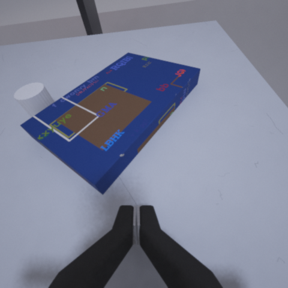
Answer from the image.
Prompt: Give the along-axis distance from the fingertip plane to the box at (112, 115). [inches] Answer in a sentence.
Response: Only counting the approach direction, the box at (112, 115) is forward of the fingertip plane by 2.3 in.

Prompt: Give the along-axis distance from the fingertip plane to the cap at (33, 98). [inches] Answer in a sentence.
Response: Only counting the approach direction, the cap at (33, 98) is forward of the fingertip plane by 3.2 in.

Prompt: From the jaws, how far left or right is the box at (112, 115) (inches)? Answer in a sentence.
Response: Measured left/right from the fingertips, the box at (112, 115) sits 0.9 in to the left.

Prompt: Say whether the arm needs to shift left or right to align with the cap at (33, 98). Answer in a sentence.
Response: The side of the gripper that the cap at (33, 98) is on is the left.

